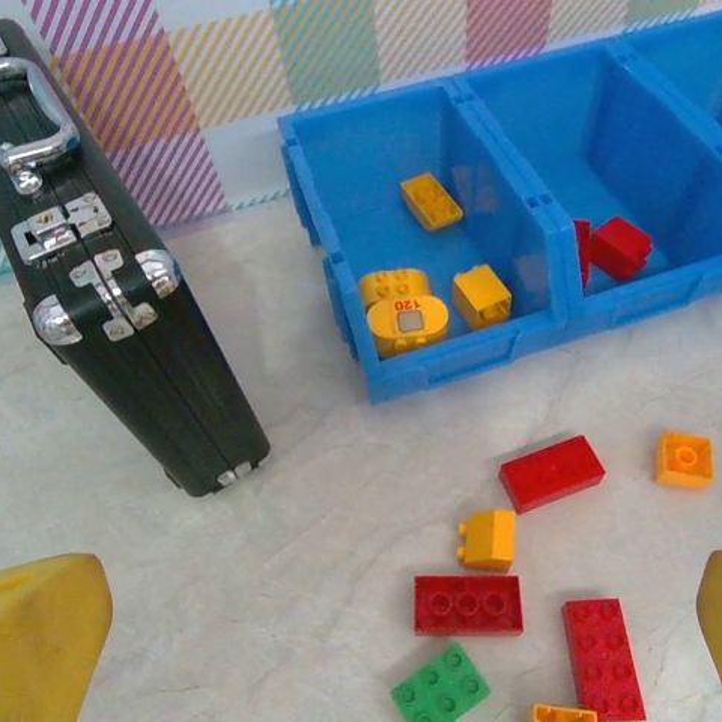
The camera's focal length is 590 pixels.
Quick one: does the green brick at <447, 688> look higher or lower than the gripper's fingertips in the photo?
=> lower
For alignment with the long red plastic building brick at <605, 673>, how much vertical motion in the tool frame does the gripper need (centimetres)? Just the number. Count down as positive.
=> +22.8
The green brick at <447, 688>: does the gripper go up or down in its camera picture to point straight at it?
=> down
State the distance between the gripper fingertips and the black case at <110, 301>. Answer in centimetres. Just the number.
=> 21.0
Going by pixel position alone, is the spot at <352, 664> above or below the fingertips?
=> below
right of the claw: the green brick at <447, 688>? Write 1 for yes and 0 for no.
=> 1
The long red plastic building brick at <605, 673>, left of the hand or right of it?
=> right
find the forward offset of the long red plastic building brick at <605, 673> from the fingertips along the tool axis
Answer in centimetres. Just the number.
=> 15.1
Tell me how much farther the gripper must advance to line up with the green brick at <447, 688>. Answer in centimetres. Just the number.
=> 14.8
